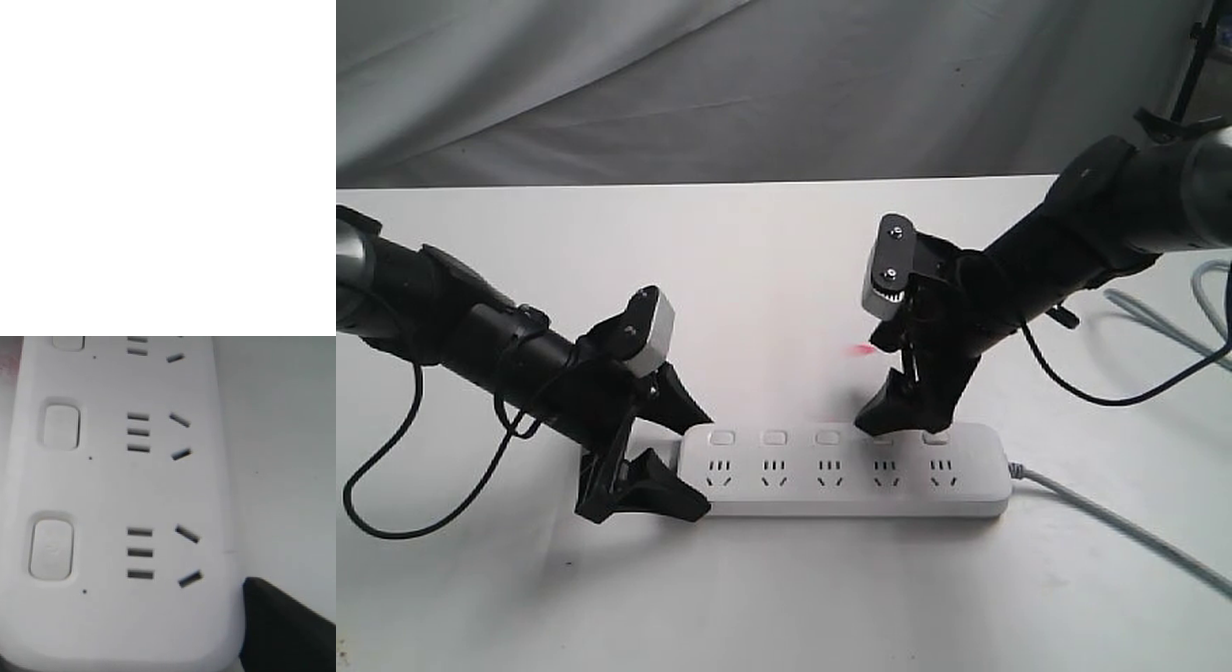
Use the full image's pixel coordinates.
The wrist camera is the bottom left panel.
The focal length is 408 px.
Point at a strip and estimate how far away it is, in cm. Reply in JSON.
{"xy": [112, 620], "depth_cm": 9.9}
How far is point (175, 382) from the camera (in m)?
0.136
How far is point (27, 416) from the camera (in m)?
0.122
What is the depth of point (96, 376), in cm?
13.2
